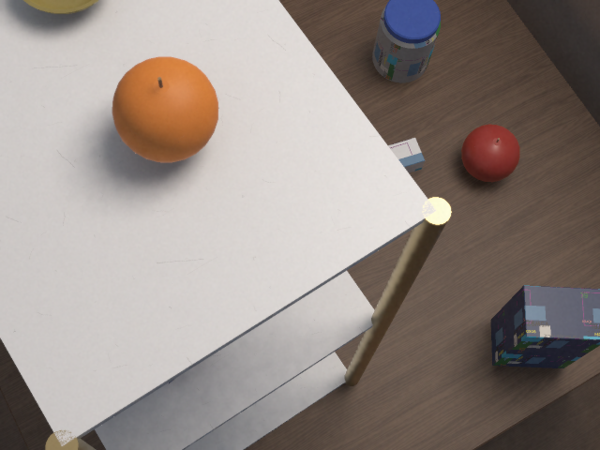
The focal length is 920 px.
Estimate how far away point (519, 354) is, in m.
1.191
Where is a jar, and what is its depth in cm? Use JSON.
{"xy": [406, 38], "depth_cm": 128.9}
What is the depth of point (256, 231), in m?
0.641
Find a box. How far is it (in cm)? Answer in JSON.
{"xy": [546, 327], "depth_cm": 110.5}
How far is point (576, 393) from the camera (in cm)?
214.9
